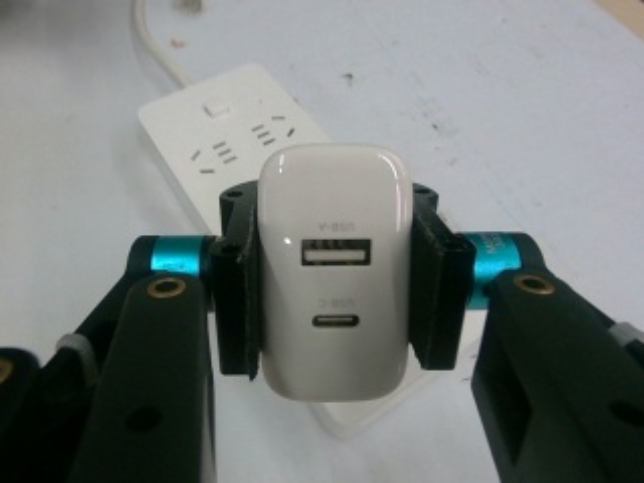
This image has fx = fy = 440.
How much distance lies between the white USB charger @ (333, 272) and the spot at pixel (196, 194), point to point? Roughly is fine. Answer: Somewhere around 15 cm.
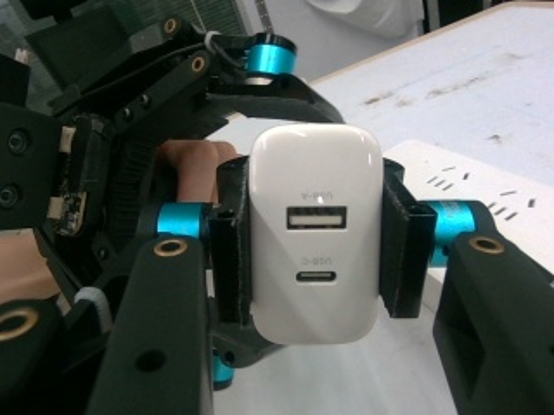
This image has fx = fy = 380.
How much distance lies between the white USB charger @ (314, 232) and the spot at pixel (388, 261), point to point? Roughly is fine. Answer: Somewhere around 2 cm.
